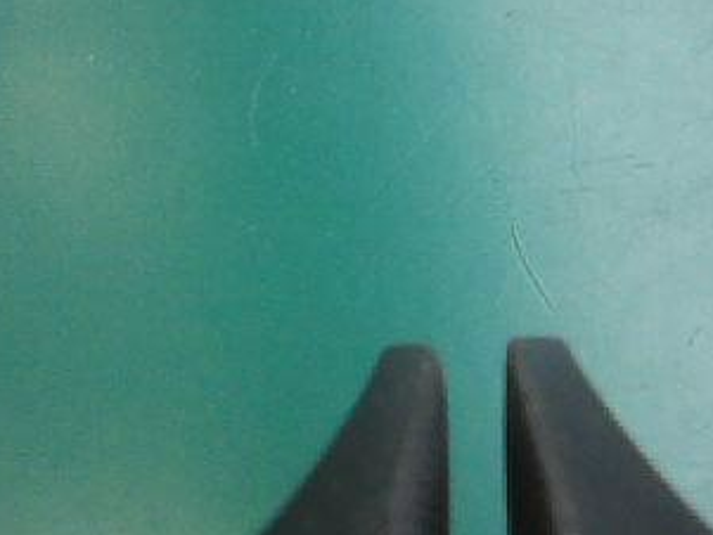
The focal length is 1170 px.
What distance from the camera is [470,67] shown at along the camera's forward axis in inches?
10.95

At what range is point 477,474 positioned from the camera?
0.250m

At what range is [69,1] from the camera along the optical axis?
31.0cm

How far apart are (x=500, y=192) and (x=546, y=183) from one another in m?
0.011

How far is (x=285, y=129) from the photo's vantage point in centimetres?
28.5

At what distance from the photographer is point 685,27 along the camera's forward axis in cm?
26.8

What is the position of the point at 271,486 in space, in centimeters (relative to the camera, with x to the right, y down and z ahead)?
(-1.8, 4.6, 26.0)

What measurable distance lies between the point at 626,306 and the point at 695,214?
0.085 ft

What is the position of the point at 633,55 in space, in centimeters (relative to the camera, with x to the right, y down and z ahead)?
(6.5, -5.0, 26.9)

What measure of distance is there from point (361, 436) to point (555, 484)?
0.057 feet

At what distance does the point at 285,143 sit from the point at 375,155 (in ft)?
0.075

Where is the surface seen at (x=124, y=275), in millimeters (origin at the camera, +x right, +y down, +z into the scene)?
(-54, 1, 283)

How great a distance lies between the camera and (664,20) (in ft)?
0.885

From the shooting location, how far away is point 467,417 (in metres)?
0.254

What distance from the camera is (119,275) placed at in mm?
283

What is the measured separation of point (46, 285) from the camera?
0.287 metres

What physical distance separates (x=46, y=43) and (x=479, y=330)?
138mm

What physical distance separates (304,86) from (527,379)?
0.191 meters
